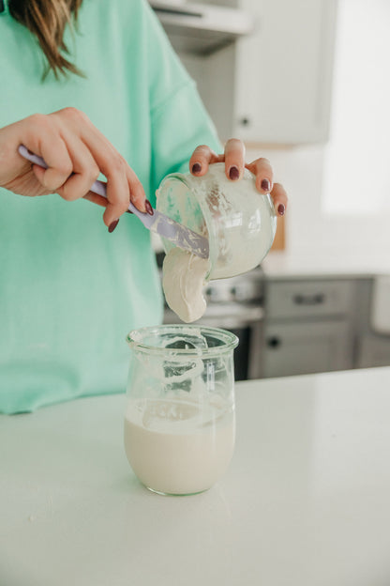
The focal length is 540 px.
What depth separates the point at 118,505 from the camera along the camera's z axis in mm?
490

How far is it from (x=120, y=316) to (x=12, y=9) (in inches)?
18.7

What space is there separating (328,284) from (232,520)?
1.90 m

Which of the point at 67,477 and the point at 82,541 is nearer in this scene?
the point at 82,541

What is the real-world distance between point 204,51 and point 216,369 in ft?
7.51

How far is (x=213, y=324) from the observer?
6.99ft

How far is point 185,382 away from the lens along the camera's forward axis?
0.52 meters

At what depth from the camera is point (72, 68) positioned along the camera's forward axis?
800 mm

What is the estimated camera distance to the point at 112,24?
2.79 ft

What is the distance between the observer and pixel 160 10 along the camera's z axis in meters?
1.99

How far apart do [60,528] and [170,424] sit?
130 millimetres

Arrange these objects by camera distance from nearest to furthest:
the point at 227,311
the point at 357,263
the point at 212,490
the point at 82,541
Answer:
the point at 82,541, the point at 212,490, the point at 227,311, the point at 357,263

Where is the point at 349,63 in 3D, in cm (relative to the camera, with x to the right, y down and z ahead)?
(86, -128, 301)

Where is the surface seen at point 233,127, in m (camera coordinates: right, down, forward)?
(0.17, -0.72, 2.37)

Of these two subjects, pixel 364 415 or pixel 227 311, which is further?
pixel 227 311

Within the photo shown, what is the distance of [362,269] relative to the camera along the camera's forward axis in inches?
93.0

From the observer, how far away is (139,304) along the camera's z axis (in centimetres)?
89

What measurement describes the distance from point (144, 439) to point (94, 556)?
0.39 ft

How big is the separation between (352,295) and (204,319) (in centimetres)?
70

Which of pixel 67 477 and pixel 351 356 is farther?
pixel 351 356

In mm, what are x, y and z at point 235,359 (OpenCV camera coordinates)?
(167, 270, 2211)

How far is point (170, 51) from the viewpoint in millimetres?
917

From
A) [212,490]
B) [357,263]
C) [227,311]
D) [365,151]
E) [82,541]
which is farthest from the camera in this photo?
[365,151]
